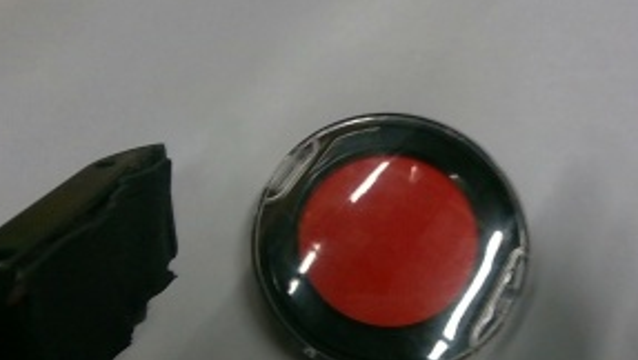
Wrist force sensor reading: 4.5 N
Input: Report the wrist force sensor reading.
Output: The wrist force sensor reads 4.5 N.
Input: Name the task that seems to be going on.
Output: Possibly reaching for a round object.
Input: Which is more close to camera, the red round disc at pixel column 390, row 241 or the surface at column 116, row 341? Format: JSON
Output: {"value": "surface at column 116, row 341"}
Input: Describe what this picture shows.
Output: A round object with a red center, a dark ring and a shiny clear cover sits on a pale surface, with a dark, ragged-edged gripper finger at the left.
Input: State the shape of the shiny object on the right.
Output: It is round.
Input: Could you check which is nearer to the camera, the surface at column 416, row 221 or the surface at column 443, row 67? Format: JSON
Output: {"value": "surface at column 416, row 221"}
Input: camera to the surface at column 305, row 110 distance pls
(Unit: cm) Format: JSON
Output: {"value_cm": 14}
